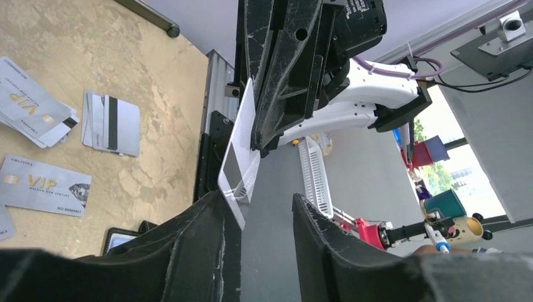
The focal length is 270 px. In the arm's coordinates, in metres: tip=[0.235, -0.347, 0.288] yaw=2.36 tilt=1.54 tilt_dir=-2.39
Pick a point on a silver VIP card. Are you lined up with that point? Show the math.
Silver VIP card: at (30, 107)
Where the gripper would land, going straight down: (251, 199)
Gap right in the picture ≈ -0.105 m
Gap up in the picture ≈ 0.157 m
Picture right, in the arm's axes = (cos(yaw), sin(yaw)) = (cos(2.36), sin(2.36)) = (-0.710, 0.704)
Picture up, in the arm's axes = (-sin(yaw), cos(yaw)) = (-0.704, -0.710)
Move = gap right × picture right + gap up × picture up = -0.105 × (-0.710, 0.704) + 0.157 × (-0.704, -0.710) = (-0.036, -0.185) m
Target = tip + move = (0.235, -0.347) + (-0.036, -0.185) = (0.199, -0.532) m
Length of the move = √((-0.036)² + (-0.185)²) = 0.188 m
Lined up (within 0.02 m)? 0.188 ≥ 0.02, so no
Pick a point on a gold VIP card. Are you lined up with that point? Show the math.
Gold VIP card: at (41, 187)
Where the gripper would land, going straight down: (251, 199)
Gap right in the picture ≈ -0.053 m
Gap up in the picture ≈ 0.086 m
Picture right, in the arm's axes = (cos(yaw), sin(yaw)) = (cos(2.36), sin(2.36)) = (-0.710, 0.704)
Picture up, in the arm's axes = (-sin(yaw), cos(yaw)) = (-0.704, -0.710)
Move = gap right × picture right + gap up × picture up = -0.053 × (-0.710, 0.704) + 0.086 × (-0.704, -0.710) = (-0.023, -0.098) m
Target = tip + move = (0.235, -0.347) + (-0.023, -0.098) = (0.212, -0.445) m
Length of the move = √((-0.023)² + (-0.098)²) = 0.101 m
Lined up (within 0.02 m)? 0.101 ≥ 0.02, so no
